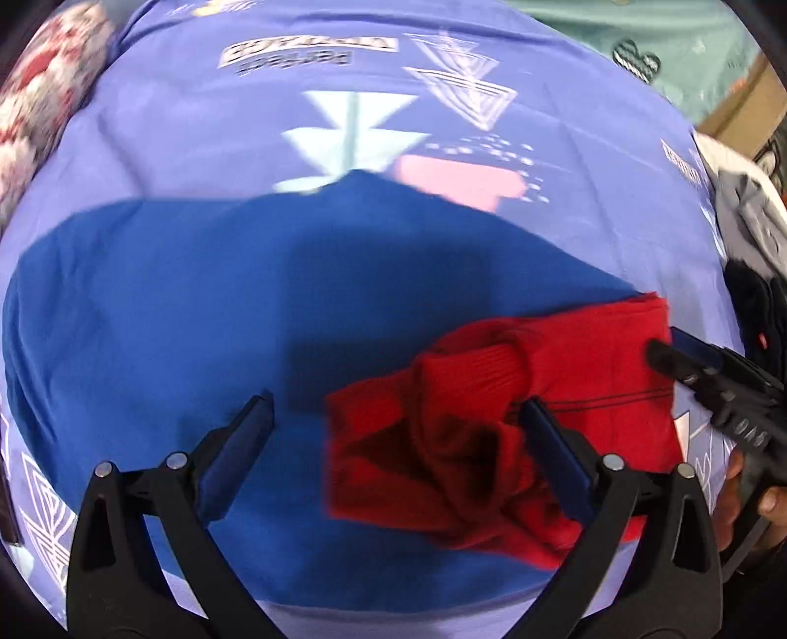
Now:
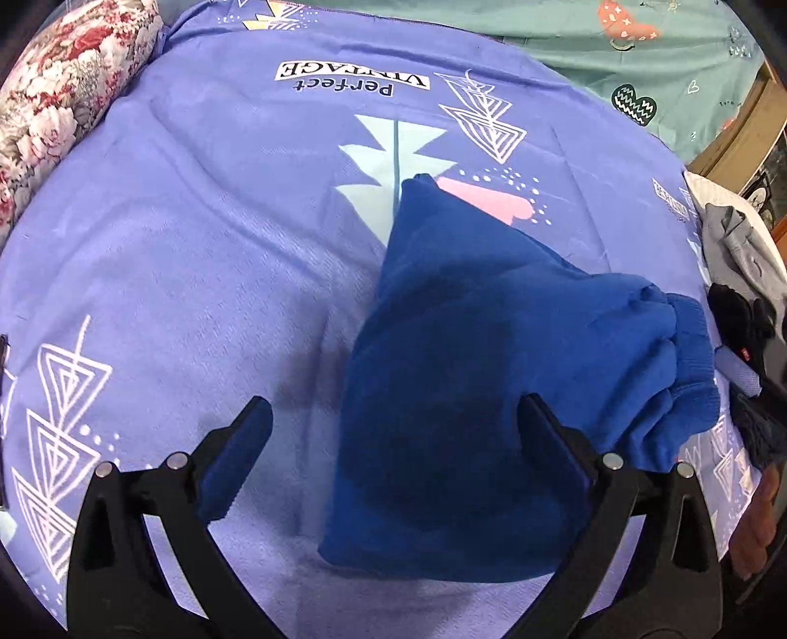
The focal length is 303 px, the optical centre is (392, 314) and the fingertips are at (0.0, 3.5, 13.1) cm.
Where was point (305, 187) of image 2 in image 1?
[244, 186]
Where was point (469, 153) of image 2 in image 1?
[445, 122]
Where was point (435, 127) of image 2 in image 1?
[402, 94]
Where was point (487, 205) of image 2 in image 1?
[466, 184]
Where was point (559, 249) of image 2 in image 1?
[552, 234]
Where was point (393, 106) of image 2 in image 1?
[351, 75]
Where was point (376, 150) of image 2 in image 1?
[328, 129]
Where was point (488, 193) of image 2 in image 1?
[466, 169]
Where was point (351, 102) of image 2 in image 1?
[302, 78]
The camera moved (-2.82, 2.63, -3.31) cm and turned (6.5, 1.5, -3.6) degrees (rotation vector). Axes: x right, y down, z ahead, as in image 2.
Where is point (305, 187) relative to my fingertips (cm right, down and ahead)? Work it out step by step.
In image 1: (244, 186)
Lens distortion: too large to triangulate
Estimated depth ≈ 19.3 cm
Right of the camera ≈ -6.1 cm
Down from the camera ≈ -8.9 cm
Offset = (right, down, depth) - fingertips = (-6.1, -8.9, 19.3) - (0.0, 3.5, 13.1) = (-6.1, -12.4, 6.2) cm
Between the fingers? no
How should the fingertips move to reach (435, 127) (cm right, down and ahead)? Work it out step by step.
In image 1: (402, 94)
Lens distortion: too large to triangulate
Estimated depth ≈ 24.8 cm
Right of the camera ≈ 4.1 cm
Down from the camera ≈ -17.9 cm
Offset = (right, down, depth) - fingertips = (4.1, -17.9, 24.8) - (0.0, 3.5, 13.1) = (4.1, -21.4, 11.7) cm
Between the fingers? no
